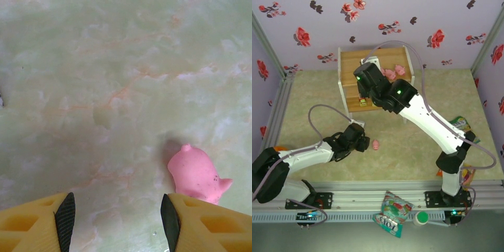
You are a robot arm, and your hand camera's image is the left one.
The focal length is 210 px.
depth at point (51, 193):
14.5 centimetres
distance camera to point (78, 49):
17.5 centimetres
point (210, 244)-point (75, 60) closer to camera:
Point (210, 244)
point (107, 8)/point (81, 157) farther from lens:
Point (107, 8)
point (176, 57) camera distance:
18.9 centimetres
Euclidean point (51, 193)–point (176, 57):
15.5 centimetres
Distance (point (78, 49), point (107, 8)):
5.1 centimetres
